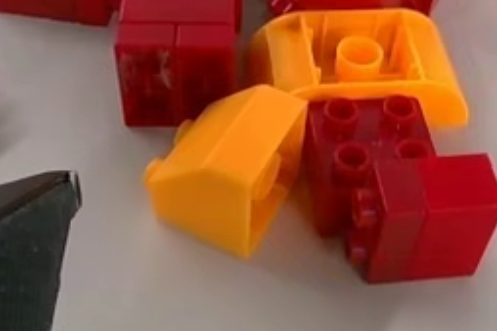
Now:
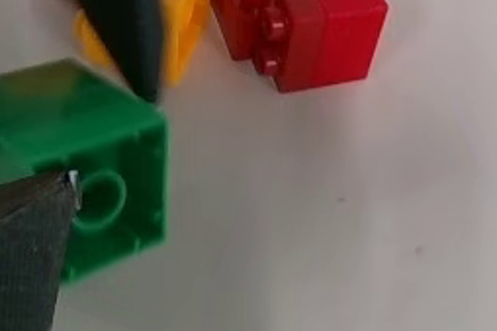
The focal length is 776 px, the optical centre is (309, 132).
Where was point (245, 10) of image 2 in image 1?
[336, 183]
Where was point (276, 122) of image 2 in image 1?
[357, 319]
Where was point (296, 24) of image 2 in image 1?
[389, 216]
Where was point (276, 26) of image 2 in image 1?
[366, 213]
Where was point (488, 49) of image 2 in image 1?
out of view
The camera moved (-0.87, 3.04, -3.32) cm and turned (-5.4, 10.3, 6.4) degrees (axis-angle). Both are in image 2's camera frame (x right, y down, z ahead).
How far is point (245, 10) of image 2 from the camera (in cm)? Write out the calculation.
Same point in image 1: (336, 183)
Lens distortion: small
Corrected for the turn = (336, 183) rotated by (5.4, -10.3, -6.4) degrees = (197, 114)
Shift in y = 114 - 10 = 104 px
Pixels from centre = 114 - 132 = -18 px
Depth = (focal length * move down - pixels from centre * move ahead) / shift = (776 * 3.04 - (-18) * (-3.32)) / 104 = (2359.04 - 59.76) / 104 = 2299.28 / 104 = 22.1 cm
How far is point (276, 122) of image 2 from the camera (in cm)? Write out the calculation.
Same point in image 1: (357, 319)
Lens distortion: small
Corrected for the turn = (357, 319) rotated by (5.4, -10.3, -6.4) degrees = (234, 245)
Shift in y = 245 - 122 = 123 px
Pixels from centre = 245 - 132 = 113 px
Depth = (focal length * move down - pixels from centre * move ahead) / shift = (776 * 3.04 - 113 * (-3.32)) / 123 = (2359.04 - (-375.16)) / 123 = 2734.2 / 123 = 22.2 cm
